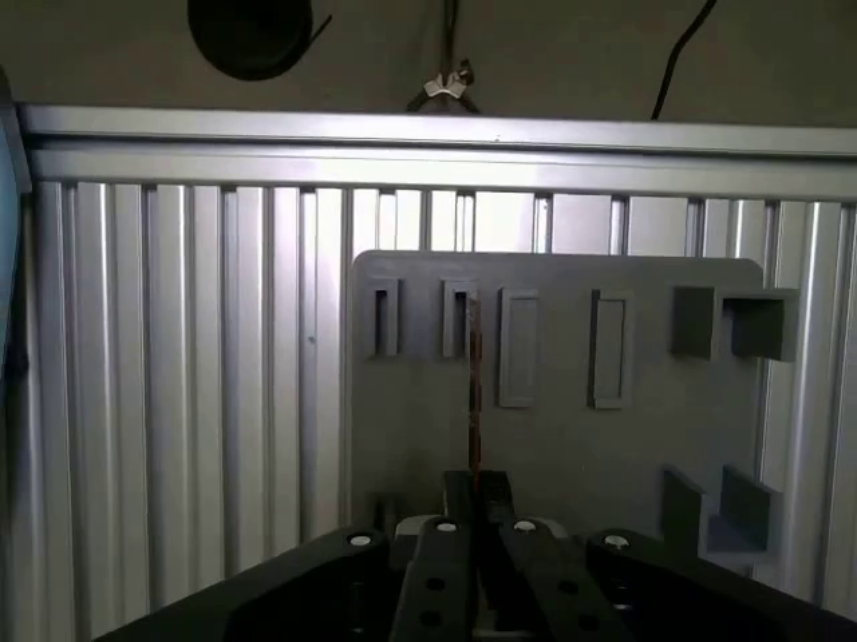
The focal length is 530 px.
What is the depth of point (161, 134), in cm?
26.0
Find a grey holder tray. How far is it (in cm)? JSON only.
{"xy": [613, 384], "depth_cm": 25.9}
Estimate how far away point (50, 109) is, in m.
0.257
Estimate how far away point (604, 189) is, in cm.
26.7
